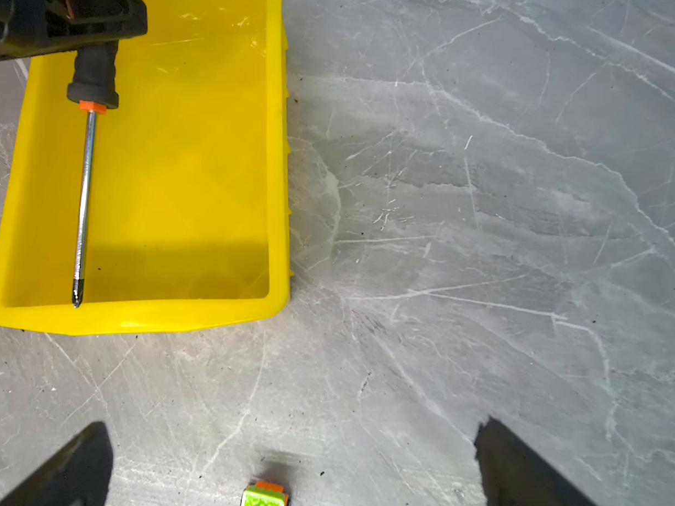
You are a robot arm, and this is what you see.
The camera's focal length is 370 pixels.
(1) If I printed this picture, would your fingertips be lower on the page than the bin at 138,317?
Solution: yep
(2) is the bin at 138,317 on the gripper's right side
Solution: nope
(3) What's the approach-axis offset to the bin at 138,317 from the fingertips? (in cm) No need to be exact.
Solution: ~10 cm
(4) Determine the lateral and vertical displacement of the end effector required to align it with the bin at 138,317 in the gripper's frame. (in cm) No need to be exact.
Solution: 9 cm to the left and 4 cm down
